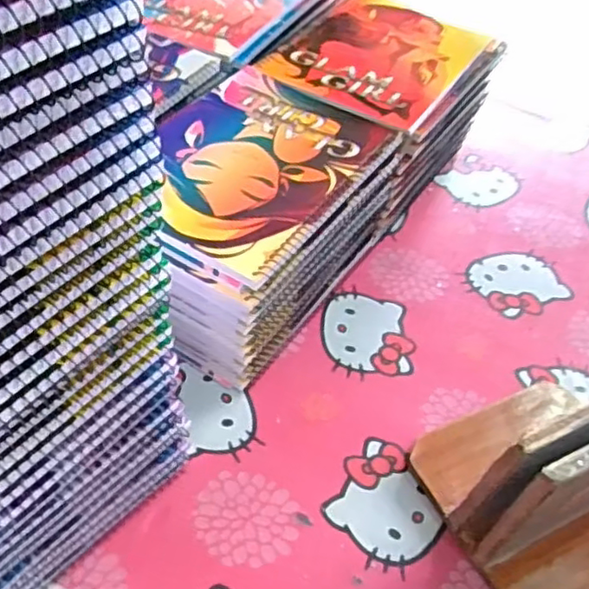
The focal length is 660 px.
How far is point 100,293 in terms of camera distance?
275 millimetres

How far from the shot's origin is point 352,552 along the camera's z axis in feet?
1.338

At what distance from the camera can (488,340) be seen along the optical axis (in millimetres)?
540

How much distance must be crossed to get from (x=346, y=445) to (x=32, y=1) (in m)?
0.353

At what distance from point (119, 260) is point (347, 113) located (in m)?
0.307

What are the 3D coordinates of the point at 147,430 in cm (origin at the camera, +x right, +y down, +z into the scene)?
(-8.3, 7.7, 36.6)

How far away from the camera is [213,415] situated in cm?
46.3

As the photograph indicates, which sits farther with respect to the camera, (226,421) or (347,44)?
(347,44)

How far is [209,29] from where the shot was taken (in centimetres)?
60.0

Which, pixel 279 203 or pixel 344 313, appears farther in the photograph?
pixel 344 313

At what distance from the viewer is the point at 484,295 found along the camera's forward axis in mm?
572

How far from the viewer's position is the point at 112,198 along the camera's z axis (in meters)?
0.249

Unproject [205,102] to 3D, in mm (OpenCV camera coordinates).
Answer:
(-70, -150, 519)

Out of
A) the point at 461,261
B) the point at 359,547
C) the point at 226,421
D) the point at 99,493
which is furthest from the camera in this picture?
the point at 461,261

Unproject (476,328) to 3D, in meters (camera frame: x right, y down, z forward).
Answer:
(0.149, 0.028, 0.547)

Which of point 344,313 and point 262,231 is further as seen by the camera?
point 344,313

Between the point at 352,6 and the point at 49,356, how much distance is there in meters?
0.514

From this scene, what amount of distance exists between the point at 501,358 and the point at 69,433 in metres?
0.349

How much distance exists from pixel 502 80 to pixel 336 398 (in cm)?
48.5

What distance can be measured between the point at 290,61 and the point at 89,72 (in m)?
0.390

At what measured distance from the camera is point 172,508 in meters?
0.413

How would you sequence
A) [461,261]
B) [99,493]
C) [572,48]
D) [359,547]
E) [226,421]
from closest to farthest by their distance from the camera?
[99,493], [359,547], [226,421], [461,261], [572,48]

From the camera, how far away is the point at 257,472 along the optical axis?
1.431 ft
